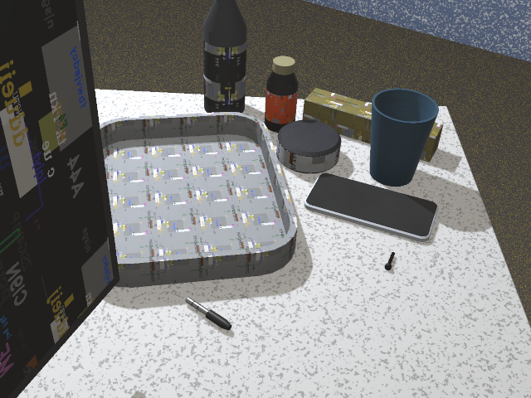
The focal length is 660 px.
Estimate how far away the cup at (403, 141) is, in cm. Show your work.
Real size ≈ 12.3 cm
Endpoints: (401, 185), (406, 88)
Apparent size = √((406 − 401)² + (185 − 88)²) = 97 px
Distance = focal length × real size ÷ apparent size = 660 × 12.3 ÷ 97 = 83.7 cm
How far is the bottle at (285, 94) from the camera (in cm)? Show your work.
Real size ≈ 4.3 cm
Endpoints: (265, 93), (297, 95)
Apparent size = √((297 − 265)² + (95 − 93)²) = 32 px
Distance = focal length × real size ÷ apparent size = 660 × 4.3 ÷ 32 = 88.7 cm
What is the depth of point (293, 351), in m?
0.642
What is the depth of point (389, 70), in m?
2.887
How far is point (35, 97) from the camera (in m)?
0.421
